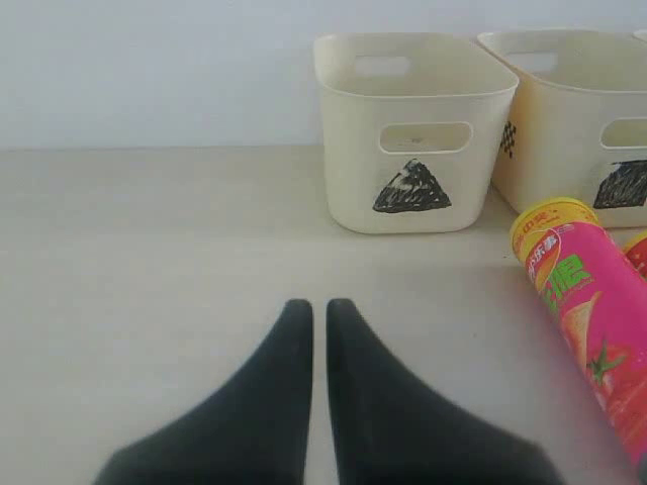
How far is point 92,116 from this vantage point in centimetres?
66.0

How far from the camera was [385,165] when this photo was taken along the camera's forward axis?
42.8 cm

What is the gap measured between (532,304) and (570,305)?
0.070 m

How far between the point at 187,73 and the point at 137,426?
1.493 feet

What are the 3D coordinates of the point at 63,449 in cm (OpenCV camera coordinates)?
(-15.0, 13.3, 29.2)

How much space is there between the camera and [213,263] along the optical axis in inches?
17.68

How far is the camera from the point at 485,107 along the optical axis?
1.325 ft

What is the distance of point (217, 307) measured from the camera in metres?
0.397

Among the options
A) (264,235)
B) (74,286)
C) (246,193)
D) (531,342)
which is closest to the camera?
(531,342)

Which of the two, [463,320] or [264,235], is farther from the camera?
[264,235]

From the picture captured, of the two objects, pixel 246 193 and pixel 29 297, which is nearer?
pixel 29 297

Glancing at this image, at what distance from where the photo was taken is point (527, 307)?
0.398 meters

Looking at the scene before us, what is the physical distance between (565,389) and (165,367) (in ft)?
0.879

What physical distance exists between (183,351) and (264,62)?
0.398 meters

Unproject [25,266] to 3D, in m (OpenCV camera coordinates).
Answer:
(-0.262, 0.041, 0.446)

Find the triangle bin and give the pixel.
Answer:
(404, 152)

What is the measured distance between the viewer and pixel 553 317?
0.354 m

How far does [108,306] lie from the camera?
39.8 cm

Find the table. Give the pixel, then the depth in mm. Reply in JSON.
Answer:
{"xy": [152, 254], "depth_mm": 462}
